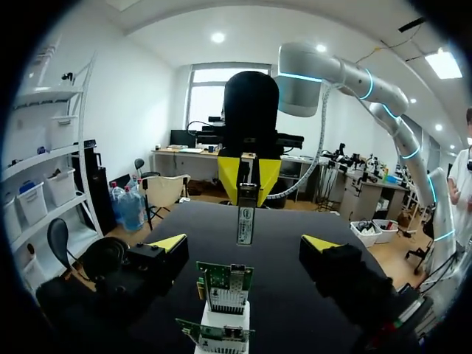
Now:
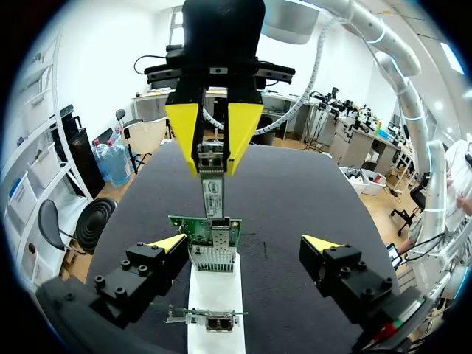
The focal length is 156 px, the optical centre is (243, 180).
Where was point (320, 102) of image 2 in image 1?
[329, 160]
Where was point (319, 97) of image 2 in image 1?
[328, 155]
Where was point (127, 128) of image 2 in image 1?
[145, 179]
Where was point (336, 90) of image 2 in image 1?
[343, 145]
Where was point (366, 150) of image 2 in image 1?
[376, 199]
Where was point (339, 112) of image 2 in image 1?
[347, 167]
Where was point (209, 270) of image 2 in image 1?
[222, 311]
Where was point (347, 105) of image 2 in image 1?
[355, 159]
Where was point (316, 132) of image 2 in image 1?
[326, 191]
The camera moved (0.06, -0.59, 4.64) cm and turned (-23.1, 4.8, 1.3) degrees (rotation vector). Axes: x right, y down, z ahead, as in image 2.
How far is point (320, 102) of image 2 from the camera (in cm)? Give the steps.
In image 1: (329, 160)
Lens distortion: too large to triangulate
Estimated depth ≈ 196.9 cm
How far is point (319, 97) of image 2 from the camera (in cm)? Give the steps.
In image 1: (328, 155)
Lens distortion: too large to triangulate
Estimated depth ≈ 182.5 cm
